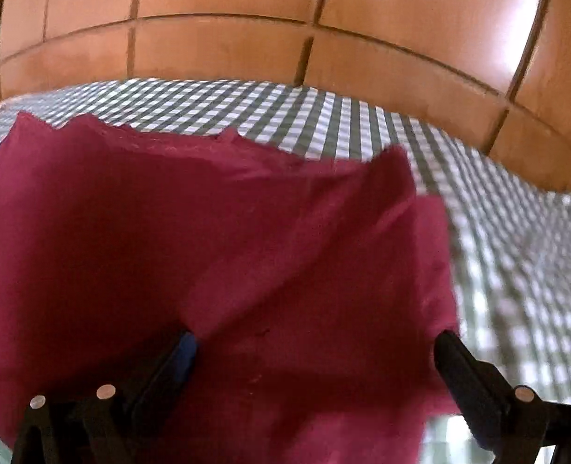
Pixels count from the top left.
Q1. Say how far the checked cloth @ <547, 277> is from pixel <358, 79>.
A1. 45.4 centimetres.

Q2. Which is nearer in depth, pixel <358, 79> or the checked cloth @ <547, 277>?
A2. The checked cloth @ <547, 277>.

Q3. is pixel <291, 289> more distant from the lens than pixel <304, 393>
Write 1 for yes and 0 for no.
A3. 1

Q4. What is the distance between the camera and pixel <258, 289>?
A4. 13.1 centimetres.

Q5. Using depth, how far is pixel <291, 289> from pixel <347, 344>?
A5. 3.6 centimetres.

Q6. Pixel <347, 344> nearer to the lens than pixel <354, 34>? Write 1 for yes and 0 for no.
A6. 1

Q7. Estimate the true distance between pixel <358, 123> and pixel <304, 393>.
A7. 38.9 centimetres.

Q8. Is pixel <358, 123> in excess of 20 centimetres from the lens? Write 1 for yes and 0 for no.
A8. 1

